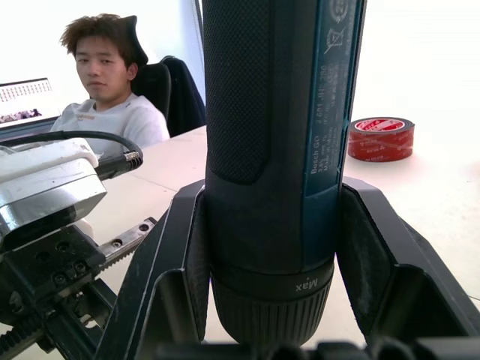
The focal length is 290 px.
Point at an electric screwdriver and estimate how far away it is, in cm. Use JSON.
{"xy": [282, 56], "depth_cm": 5.8}
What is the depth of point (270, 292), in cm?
7.8
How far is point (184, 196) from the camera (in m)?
0.078
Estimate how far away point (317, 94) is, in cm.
6.1
